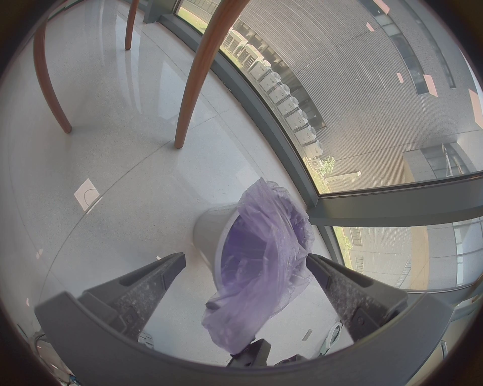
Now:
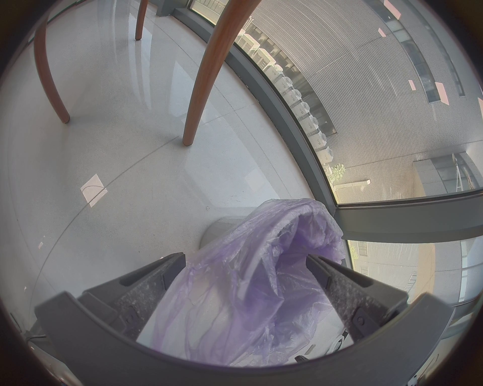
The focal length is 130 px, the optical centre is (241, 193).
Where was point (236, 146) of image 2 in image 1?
[221, 146]
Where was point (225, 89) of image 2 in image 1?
[210, 94]
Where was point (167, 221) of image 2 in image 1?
[164, 214]
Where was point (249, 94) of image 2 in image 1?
[233, 97]
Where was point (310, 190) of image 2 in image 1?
[293, 182]
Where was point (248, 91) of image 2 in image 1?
[232, 94]
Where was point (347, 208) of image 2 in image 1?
[330, 197]
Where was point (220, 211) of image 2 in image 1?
[209, 204]
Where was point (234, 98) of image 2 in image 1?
[218, 103]
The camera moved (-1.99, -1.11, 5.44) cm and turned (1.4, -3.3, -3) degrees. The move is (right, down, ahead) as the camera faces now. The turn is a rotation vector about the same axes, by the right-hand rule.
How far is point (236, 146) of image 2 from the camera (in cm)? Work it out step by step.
Match in image 1: (221, 146)
Lens distortion: small
With the camera's turn undone = (221, 146) rotated by (-1.4, 3.3, 3) degrees = (231, 149)
Disparity in x = 231 - 236 = -5 px, too small to triangulate
Estimated depth ~ 38.0 cm
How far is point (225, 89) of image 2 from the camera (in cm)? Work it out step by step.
Match in image 1: (210, 94)
Lens distortion: too large to triangulate
Estimated depth ~ 37.6 cm
